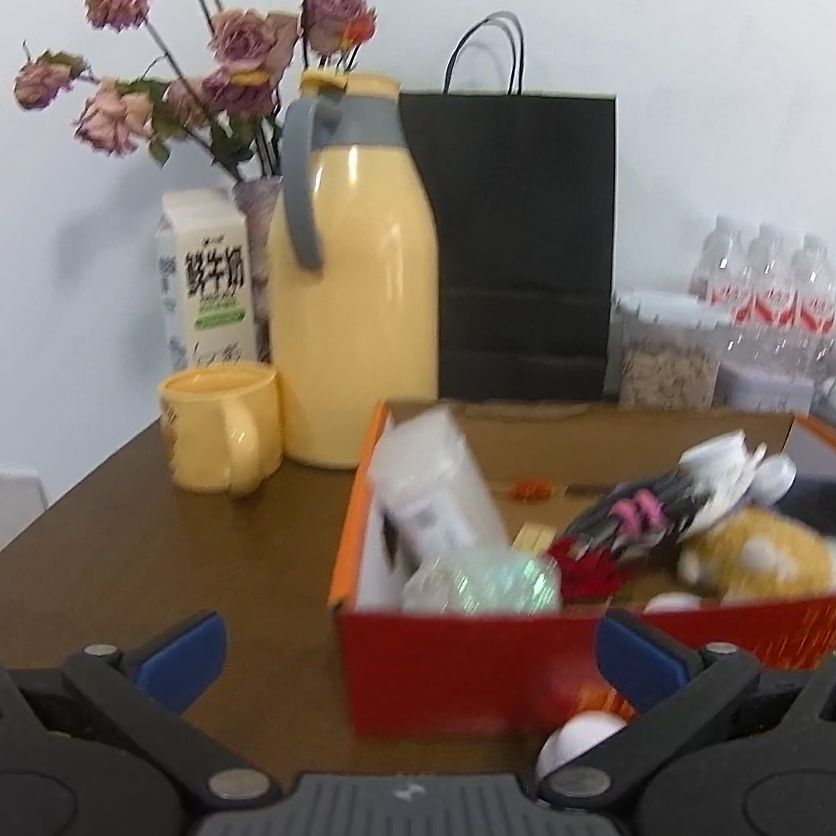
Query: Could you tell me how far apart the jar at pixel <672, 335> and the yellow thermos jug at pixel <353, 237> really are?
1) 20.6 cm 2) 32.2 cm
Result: 2
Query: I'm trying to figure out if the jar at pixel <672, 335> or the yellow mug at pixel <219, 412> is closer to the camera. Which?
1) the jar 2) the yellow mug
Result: 2
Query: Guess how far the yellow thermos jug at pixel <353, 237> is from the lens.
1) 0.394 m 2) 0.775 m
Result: 1
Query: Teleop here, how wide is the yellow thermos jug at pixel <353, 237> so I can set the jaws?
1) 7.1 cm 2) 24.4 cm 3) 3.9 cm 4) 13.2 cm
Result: 4
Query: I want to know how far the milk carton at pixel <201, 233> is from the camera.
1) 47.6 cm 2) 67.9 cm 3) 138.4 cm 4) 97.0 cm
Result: 1
